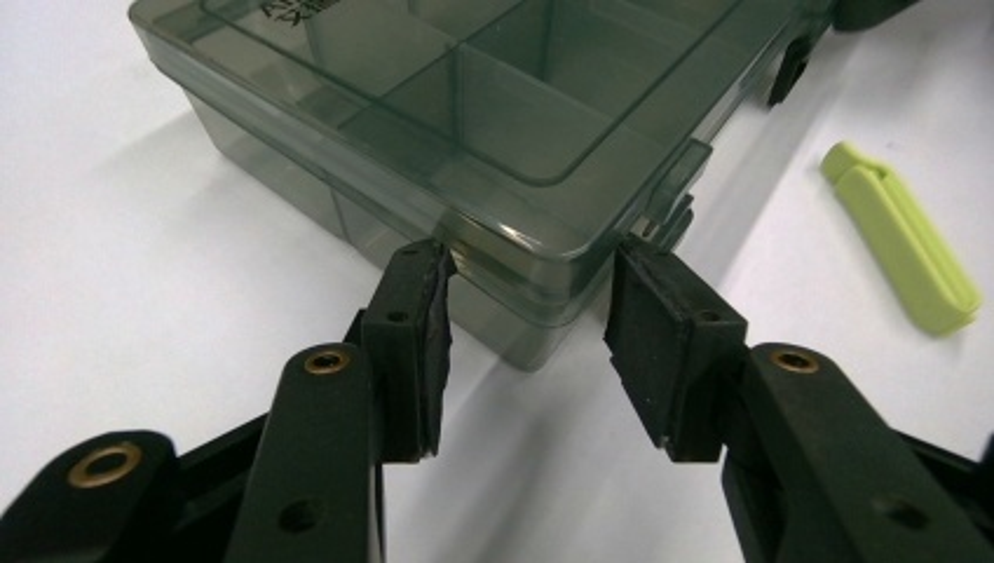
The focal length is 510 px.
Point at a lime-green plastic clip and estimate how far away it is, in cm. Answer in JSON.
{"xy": [936, 289], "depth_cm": 13.4}
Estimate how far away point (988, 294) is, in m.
0.149
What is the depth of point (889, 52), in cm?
21.8
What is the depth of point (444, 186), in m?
0.092
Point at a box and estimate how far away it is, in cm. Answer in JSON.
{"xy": [495, 125], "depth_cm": 10.2}
